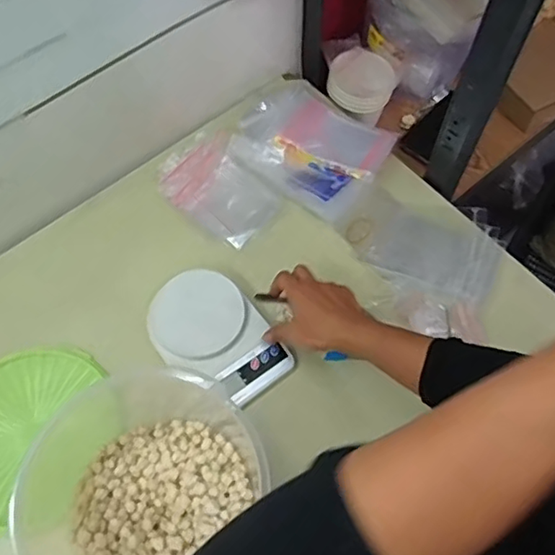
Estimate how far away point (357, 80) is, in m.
0.920
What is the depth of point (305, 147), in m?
0.824
